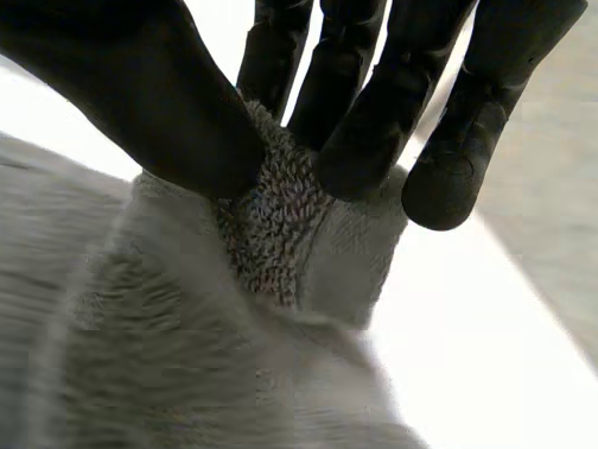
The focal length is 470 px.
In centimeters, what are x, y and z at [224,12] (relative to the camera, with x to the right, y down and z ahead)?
(-9.7, -27.7, 61.0)

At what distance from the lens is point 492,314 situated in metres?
0.470

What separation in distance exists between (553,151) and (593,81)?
11.2 cm

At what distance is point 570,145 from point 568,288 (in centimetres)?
20.7

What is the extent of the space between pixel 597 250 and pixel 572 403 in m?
0.248

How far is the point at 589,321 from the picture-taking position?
0.595 metres

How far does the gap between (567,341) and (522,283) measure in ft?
0.295

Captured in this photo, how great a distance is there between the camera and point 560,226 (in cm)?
65.5

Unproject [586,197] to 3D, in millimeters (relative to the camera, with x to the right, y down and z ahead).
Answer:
(391, -36, 639)

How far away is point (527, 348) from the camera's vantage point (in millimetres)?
466

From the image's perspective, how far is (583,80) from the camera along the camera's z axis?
69.0cm

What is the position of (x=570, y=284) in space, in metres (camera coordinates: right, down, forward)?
(0.361, 0.080, 0.624)

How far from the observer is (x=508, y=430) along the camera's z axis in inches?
12.98

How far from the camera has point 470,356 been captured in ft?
1.208

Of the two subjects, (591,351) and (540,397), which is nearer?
(540,397)

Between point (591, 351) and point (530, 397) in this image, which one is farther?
point (591, 351)

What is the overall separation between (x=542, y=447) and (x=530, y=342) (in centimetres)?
15.7

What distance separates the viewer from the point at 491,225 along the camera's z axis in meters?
0.730

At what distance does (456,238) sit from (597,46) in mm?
385

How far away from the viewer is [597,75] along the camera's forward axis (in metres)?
0.677
